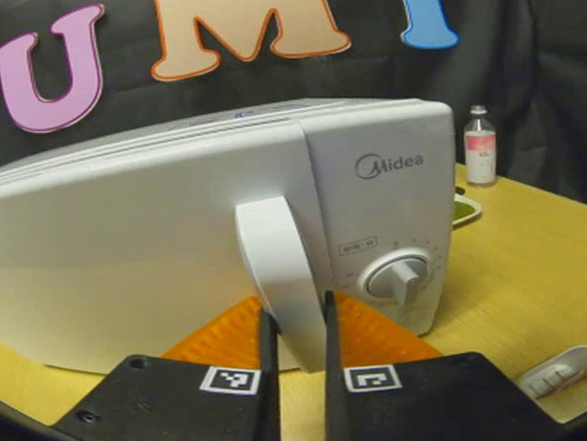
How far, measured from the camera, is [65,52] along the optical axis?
0.399 m

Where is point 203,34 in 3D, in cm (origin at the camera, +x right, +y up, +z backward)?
(-16.4, 36.7, -45.4)

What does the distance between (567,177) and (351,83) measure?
1.910 ft

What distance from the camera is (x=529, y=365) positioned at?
0.608ft

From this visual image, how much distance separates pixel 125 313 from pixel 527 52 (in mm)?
832

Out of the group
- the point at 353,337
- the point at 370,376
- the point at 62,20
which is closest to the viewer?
the point at 370,376

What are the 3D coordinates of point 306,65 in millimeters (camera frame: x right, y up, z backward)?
(23, 319, -512)

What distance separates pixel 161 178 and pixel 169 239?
0.031 meters

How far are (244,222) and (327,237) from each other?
4.5 centimetres

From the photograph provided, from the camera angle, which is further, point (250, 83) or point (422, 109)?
point (250, 83)

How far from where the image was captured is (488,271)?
0.322 meters

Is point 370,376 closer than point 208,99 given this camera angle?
Yes

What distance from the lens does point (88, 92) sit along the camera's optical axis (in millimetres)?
454

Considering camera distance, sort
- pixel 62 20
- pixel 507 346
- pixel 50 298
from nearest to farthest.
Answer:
pixel 50 298
pixel 507 346
pixel 62 20

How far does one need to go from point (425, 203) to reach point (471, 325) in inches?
7.83

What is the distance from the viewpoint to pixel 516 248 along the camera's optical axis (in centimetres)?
34.6

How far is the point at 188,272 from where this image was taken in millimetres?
139

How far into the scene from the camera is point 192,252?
0.438 feet

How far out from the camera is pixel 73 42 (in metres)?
0.389

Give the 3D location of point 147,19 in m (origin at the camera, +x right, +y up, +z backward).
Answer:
(-0.269, 0.394, -0.411)

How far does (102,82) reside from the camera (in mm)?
451

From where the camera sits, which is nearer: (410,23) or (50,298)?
(50,298)

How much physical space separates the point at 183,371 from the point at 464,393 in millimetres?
71
